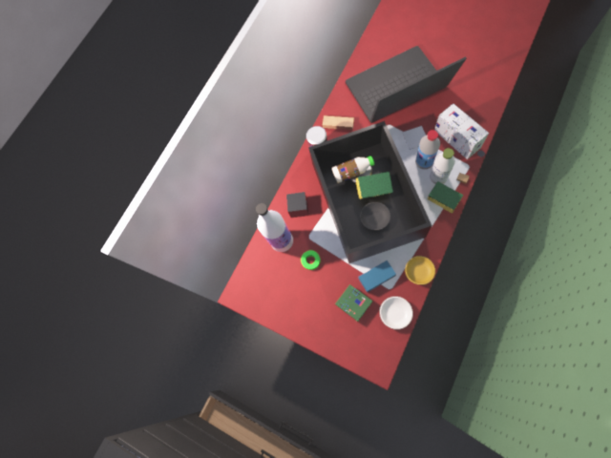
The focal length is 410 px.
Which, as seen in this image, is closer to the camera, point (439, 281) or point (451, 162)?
point (451, 162)

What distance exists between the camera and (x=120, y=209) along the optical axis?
7.373 feet

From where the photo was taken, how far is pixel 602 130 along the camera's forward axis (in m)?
1.28

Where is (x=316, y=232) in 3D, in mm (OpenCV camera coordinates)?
(36, 11, 1369)

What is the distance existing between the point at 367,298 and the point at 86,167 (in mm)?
1903

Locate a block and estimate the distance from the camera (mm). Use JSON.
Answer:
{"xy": [297, 204], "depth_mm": 1342}

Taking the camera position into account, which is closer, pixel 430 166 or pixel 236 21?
pixel 430 166

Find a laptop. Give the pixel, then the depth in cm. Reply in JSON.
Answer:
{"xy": [397, 77], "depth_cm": 150.2}

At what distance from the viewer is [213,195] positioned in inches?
52.50

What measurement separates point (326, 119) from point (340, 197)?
29.7cm

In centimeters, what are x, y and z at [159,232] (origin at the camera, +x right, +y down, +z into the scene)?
(-40.3, 0.9, 114.3)

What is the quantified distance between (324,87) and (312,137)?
62.8cm

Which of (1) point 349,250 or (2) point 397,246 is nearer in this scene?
(1) point 349,250

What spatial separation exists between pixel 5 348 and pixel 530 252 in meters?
2.45

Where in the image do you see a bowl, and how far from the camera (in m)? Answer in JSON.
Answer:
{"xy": [374, 216], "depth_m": 1.353}

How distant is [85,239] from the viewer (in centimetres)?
221.6

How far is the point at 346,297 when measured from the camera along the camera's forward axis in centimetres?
126.3

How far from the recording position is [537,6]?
153.7 cm

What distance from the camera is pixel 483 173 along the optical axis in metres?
2.05

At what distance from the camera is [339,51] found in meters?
1.86
